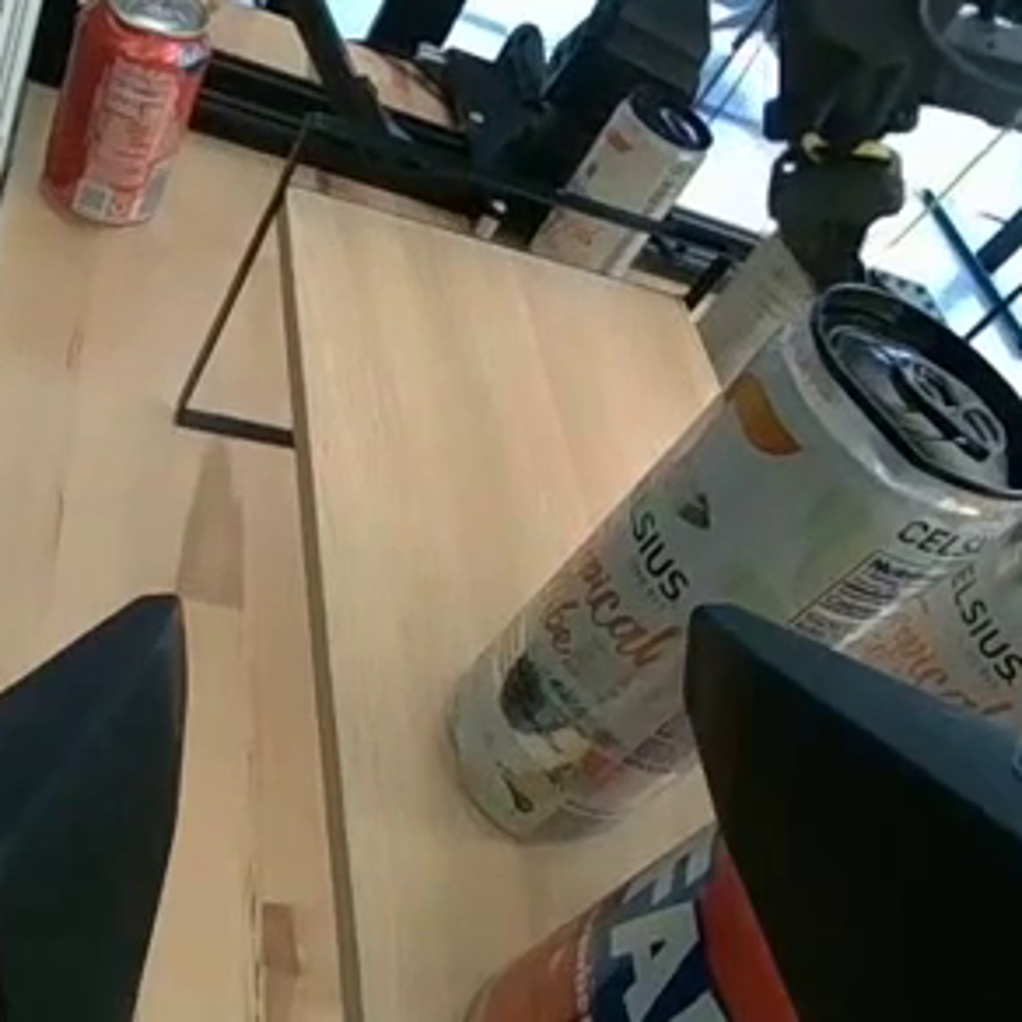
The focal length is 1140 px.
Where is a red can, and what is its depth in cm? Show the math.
Location: (141, 50)
Edge pixels: (65, 84), (187, 114)
Size in the image = sqrt((187 - 65)^2 + (114 - 84)^2) = 126 px
Real size ≈ 6.2 cm
Depth = focal length * real size / size in the image = 1140 * 6.2 / 126 = 56.1 cm
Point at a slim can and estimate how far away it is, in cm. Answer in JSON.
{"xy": [855, 463], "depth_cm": 20.2}
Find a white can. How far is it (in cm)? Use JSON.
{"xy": [645, 152], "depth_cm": 64.4}
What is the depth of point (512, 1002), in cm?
24.0
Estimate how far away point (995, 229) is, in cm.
360.0
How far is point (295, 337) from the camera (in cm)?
40.0
